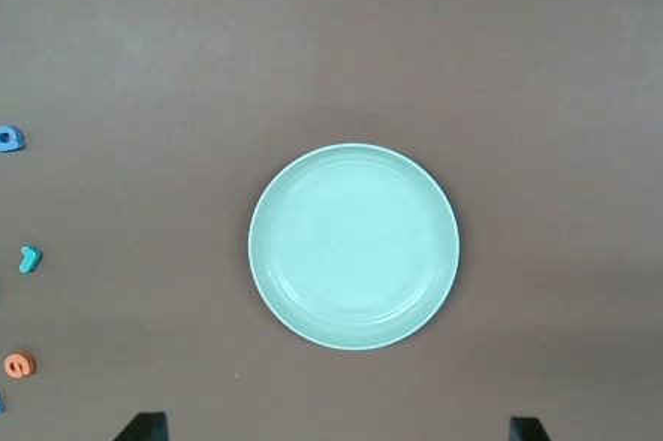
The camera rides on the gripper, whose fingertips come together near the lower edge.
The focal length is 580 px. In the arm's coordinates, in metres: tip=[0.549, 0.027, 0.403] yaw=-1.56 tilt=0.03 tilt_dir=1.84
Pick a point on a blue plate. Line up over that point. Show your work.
Blue plate: at (353, 230)
Spot straight below the gripper: (380, 229)
Gap right in the picture ≈ -0.026 m
Gap up in the picture ≈ -0.002 m
Picture right, in the arm's axes = (cos(yaw), sin(yaw)) = (cos(-1.56), sin(-1.56)) = (0.011, -1.000)
Picture up, in the arm's axes = (-sin(yaw), cos(yaw)) = (1.000, 0.011)
Move = gap right · picture right + gap up · picture up = -0.026 · (0.011, -1.000) + (-0.002) · (1.000, 0.011) = (-0.002, 0.026) m
New position = tip + move = (0.549, 0.027) + (-0.002, 0.026) = (0.547, 0.053) m
Distance to move = √((-0.002)² + 0.026²) = 0.026 m
Lined up to begin with (within 0.02 m)? 0.026 ≥ 0.02, so no
